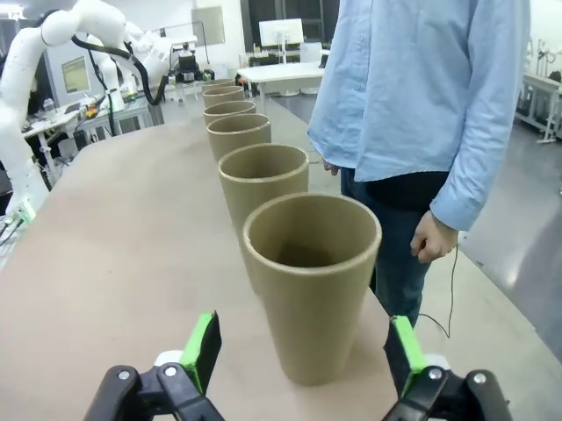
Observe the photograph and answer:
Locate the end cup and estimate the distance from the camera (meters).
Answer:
(311, 289), 0.174 meters

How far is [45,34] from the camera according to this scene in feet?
1.90

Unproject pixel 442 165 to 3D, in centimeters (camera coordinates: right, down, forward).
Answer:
(27.2, -9.1, 48.5)

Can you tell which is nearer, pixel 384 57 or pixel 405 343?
pixel 405 343

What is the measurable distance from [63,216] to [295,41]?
5286 millimetres

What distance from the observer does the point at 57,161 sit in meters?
2.28

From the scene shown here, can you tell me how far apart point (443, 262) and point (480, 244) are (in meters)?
0.33

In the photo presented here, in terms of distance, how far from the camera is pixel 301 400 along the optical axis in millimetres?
247

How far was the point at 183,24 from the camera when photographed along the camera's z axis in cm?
469.4

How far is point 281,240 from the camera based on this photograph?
0.24 m

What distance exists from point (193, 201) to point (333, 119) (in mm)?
302

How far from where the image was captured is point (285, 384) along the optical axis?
0.859 ft

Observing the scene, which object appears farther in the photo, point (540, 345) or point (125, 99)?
point (125, 99)

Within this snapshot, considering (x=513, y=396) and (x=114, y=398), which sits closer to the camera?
(x=114, y=398)

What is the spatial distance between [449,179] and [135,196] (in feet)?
1.94

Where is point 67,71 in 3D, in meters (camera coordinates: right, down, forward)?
(-2.260, -1.556, 2.530)

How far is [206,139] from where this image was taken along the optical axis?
83.6 cm

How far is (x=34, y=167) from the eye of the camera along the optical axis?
0.79m
